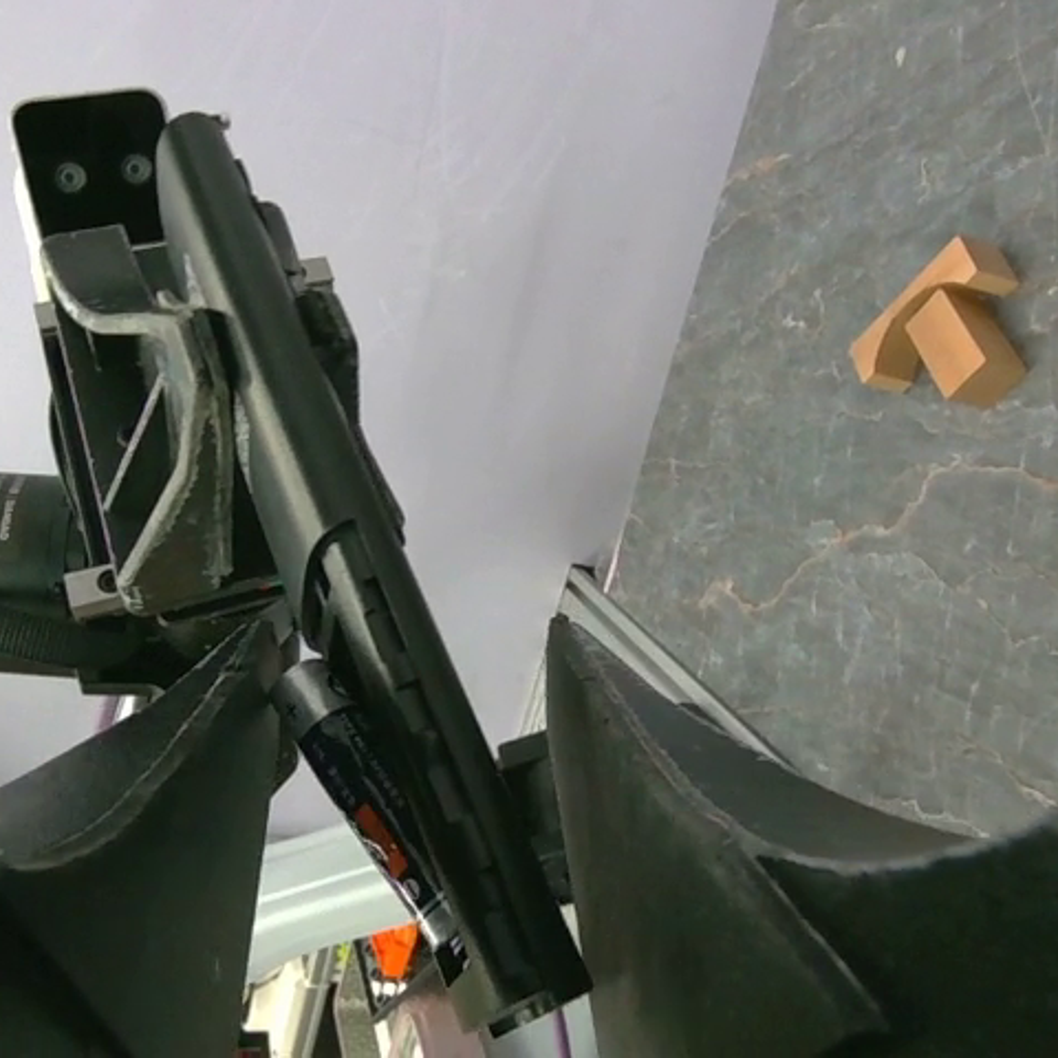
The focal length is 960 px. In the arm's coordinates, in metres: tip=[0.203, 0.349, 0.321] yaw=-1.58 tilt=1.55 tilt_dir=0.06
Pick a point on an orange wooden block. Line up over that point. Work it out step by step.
Orange wooden block: pixel (973, 362)
Spot straight below the gripper: right of the picture
Offset right in the picture ≈ -0.072 m
Offset up in the picture ≈ 0.220 m
Picture right, in the arm's axes = (cos(yaw), sin(yaw)) = (cos(-1.58), sin(-1.58)) = (-0.009, -1.000)
Picture up, in the arm's axes = (-sin(yaw), cos(yaw)) = (1.000, -0.009)
Move = offset right × picture right + offset up × picture up = -0.072 × (-0.009, -1.000) + 0.220 × (1.000, -0.009) = (0.221, 0.070) m
New position = tip + move = (0.203, 0.349) + (0.221, 0.070) = (0.424, 0.419) m
Length of the move = √(0.221² + 0.070²) = 0.232 m
Lined up to begin with (within 0.02 m)? 0.232 ≥ 0.02, so no
